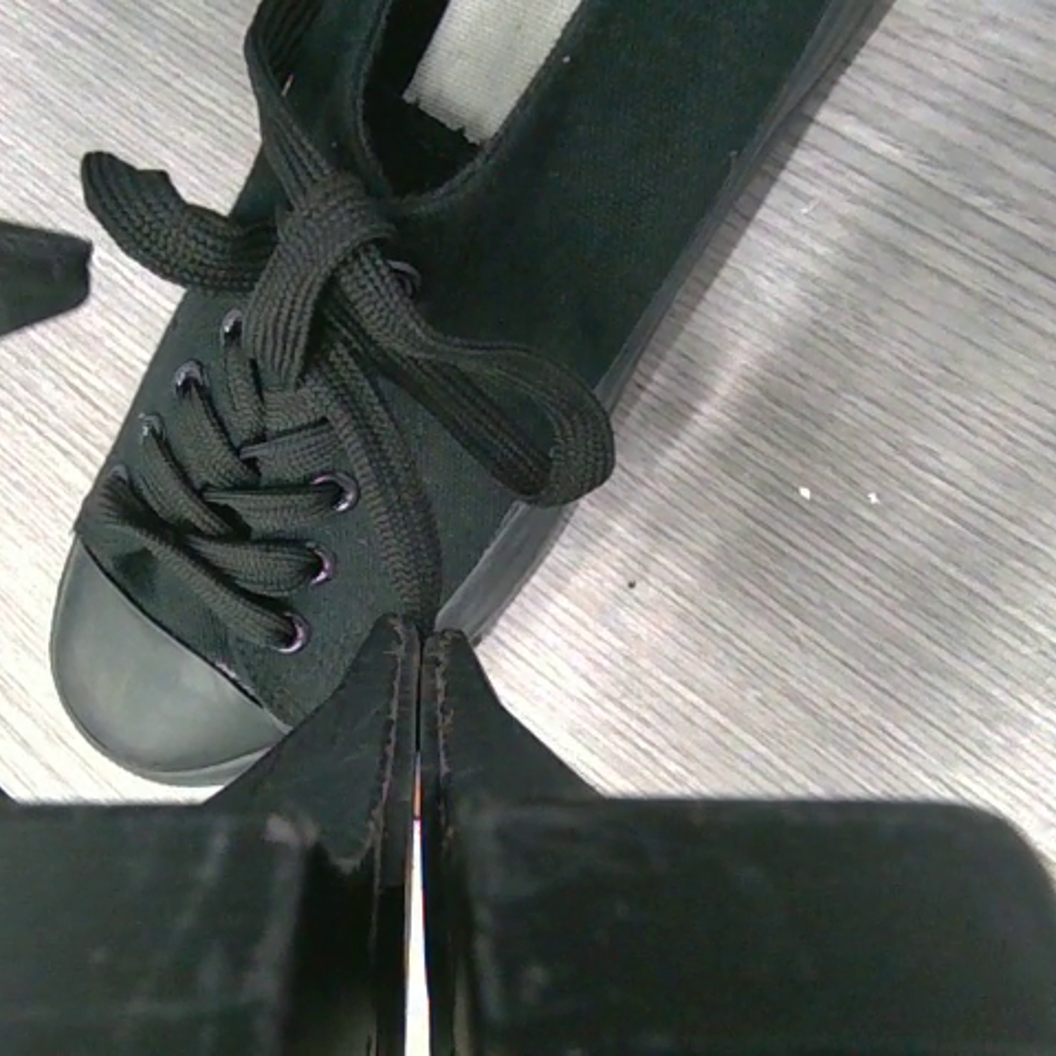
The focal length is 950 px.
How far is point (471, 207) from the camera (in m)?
0.131
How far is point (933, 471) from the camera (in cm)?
16.8
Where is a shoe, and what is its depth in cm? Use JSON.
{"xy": [432, 276], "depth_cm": 13.5}
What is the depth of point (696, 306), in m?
0.180
